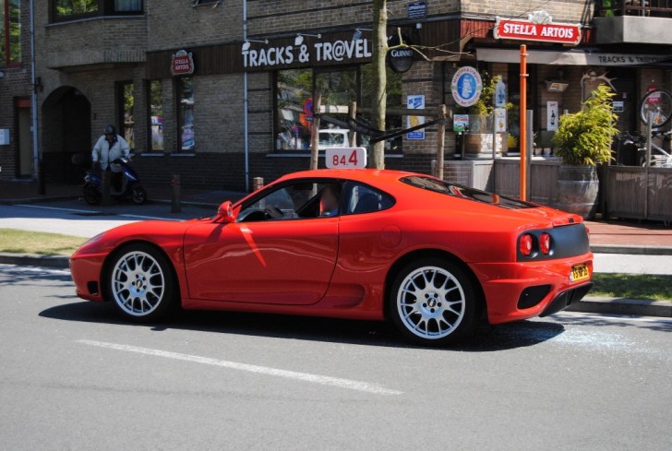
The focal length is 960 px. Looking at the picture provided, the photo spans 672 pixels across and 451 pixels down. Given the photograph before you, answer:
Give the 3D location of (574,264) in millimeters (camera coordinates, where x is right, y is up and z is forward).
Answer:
(1885, -306, 7582)

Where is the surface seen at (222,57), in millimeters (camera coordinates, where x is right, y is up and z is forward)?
(-2797, 4155, 23734)

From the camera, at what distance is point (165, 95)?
25531 mm

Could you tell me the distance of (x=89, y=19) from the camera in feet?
86.4

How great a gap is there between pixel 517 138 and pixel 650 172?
14.7 ft

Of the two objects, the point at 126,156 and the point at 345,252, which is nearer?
the point at 345,252

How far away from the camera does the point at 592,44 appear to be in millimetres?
20438

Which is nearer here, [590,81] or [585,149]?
[585,149]

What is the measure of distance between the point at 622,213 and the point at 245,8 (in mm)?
10832

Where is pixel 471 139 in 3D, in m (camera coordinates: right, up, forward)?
(2.71, 1.72, 19.25)

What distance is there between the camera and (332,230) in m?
7.75

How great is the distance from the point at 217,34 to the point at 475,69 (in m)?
7.86

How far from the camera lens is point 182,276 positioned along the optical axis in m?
8.29

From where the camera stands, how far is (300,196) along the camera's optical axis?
27.7 ft

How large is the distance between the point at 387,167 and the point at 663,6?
7391 mm

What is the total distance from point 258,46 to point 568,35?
288 inches

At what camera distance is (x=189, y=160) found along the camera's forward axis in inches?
985

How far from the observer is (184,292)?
27.2 feet

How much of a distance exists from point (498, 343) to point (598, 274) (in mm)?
3527

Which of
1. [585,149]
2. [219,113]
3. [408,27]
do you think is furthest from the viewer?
[219,113]

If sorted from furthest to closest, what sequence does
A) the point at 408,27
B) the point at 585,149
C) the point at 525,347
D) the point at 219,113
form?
the point at 219,113 > the point at 408,27 > the point at 585,149 > the point at 525,347

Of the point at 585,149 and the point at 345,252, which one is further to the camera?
the point at 585,149

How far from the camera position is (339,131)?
21562 mm
